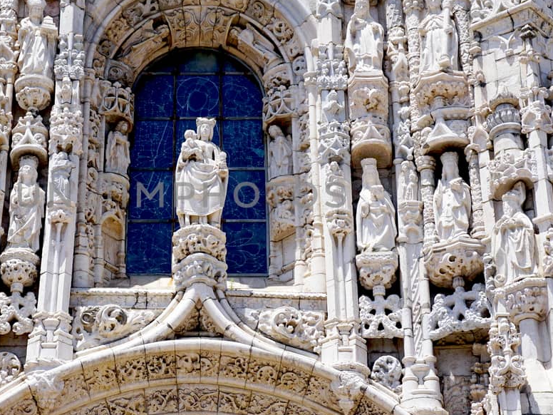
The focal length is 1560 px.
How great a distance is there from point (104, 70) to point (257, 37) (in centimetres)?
171

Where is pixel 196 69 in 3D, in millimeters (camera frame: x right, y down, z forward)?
(-870, -1499, 16964)

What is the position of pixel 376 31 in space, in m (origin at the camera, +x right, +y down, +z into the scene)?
(1.02, -1.79, 15.98)

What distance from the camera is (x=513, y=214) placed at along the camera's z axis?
14.5 m

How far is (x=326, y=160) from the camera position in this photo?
15.3m

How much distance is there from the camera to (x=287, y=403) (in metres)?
14.5

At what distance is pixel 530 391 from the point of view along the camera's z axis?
13.5 m

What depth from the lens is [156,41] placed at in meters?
16.9

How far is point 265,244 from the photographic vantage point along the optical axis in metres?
15.9

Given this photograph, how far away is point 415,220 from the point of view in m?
15.0

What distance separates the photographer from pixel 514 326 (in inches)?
550

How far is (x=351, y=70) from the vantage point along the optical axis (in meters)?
15.8

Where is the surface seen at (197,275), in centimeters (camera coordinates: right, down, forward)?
(-74, 64, 1461)

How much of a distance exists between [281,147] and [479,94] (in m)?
2.11

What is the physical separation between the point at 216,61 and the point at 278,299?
11.1ft

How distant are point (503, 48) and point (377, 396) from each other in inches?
148

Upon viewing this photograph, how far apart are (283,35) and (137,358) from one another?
4147 millimetres

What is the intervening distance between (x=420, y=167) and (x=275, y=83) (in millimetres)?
2076
